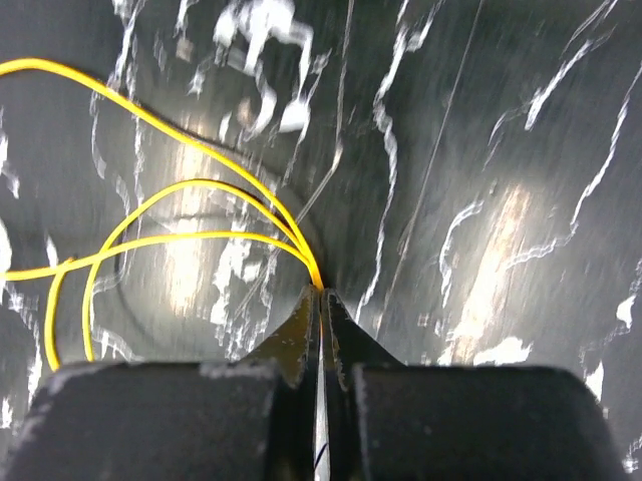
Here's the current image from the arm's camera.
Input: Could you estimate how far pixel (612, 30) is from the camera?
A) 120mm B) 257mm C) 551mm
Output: A
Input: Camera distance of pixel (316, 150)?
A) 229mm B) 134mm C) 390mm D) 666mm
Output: B
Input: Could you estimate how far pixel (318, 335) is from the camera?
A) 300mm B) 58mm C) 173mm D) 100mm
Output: D
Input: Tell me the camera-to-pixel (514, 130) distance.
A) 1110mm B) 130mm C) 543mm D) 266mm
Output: B
